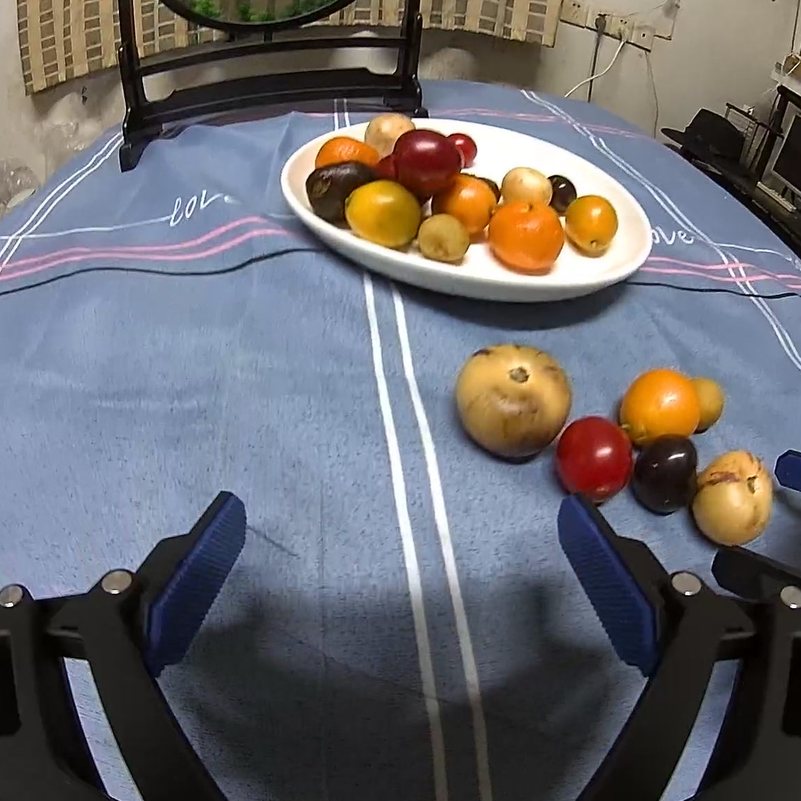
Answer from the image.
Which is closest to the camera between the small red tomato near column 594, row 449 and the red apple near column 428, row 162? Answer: The small red tomato sits closer.
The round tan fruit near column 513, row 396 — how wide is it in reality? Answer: Something like 1.7 inches.
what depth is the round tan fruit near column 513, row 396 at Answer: Looks like 5.8 inches.
